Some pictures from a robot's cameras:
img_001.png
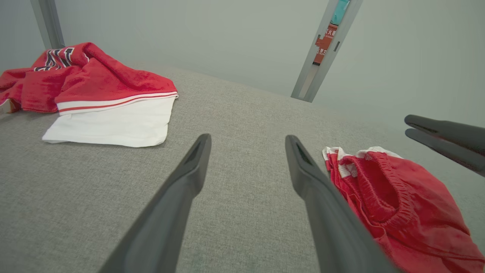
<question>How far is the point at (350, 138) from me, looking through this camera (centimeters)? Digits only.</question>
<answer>35.0</answer>
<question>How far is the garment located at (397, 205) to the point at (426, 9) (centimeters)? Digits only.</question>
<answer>75.4</answer>
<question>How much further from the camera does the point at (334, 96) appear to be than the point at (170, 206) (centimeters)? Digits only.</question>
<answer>70.2</answer>
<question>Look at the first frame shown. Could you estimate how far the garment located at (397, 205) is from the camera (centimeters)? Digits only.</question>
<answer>19.0</answer>
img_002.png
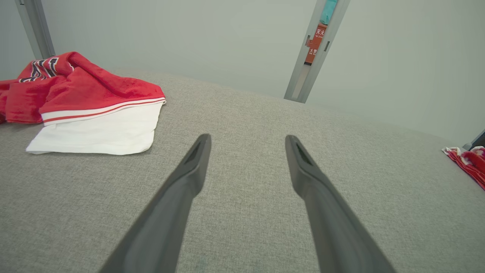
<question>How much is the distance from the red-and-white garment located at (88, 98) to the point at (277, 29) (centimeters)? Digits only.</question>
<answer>60.5</answer>
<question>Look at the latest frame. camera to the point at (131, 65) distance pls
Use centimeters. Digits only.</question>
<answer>73.8</answer>
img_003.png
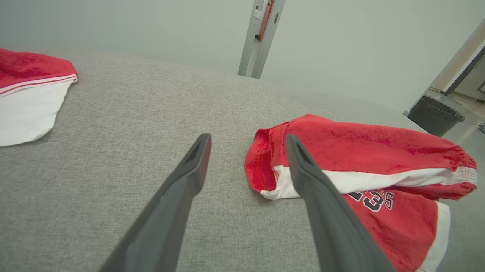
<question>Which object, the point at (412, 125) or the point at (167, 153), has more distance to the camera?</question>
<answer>point at (412, 125)</answer>
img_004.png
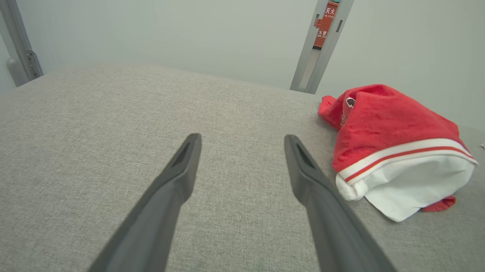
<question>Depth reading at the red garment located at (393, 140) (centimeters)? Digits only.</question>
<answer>21.3</answer>
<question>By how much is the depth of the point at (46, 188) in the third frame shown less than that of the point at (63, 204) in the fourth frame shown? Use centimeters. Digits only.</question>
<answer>2.4</answer>
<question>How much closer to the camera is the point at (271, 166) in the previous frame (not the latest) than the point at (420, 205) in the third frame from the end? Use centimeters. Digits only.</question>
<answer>5.9</answer>
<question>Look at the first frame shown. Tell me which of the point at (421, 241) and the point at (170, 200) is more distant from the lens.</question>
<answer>point at (421, 241)</answer>
